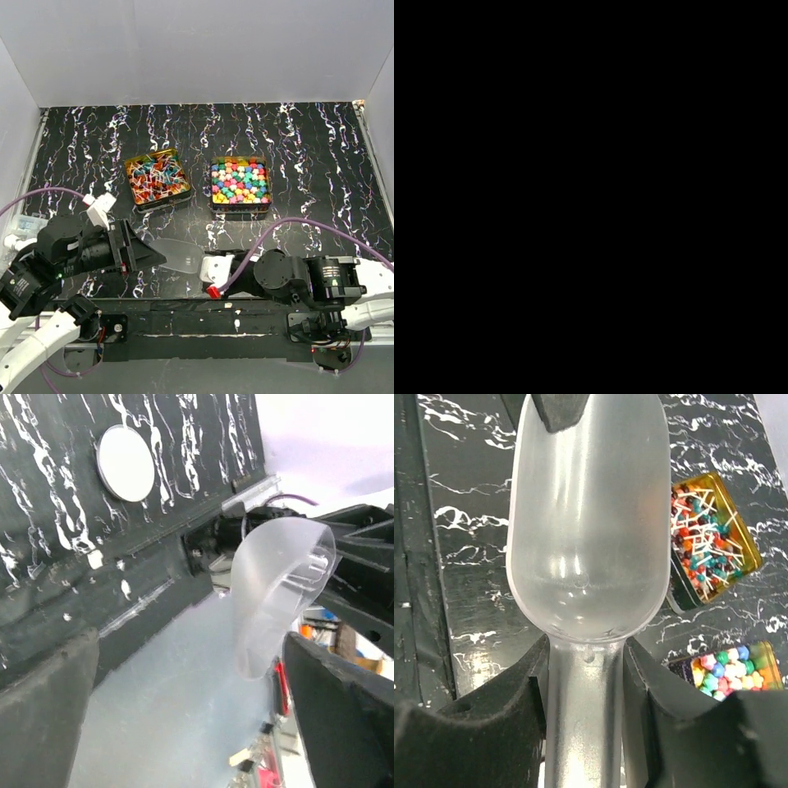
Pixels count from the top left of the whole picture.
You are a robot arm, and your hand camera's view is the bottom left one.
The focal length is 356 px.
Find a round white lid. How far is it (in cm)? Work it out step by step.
Pixel: (126, 451)
Edge pixels: (112, 426), (137, 501)
Span in the image = sqrt((137 - 112)**2 + (501 - 426)**2) = 79 px
Physical span ~ 9.1 cm
Distance from the camera = focal length * physical span / span in the image = 356 * 9.1 / 79 = 41.0 cm
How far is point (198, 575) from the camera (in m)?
0.57
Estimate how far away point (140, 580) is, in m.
0.47
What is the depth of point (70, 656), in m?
0.12
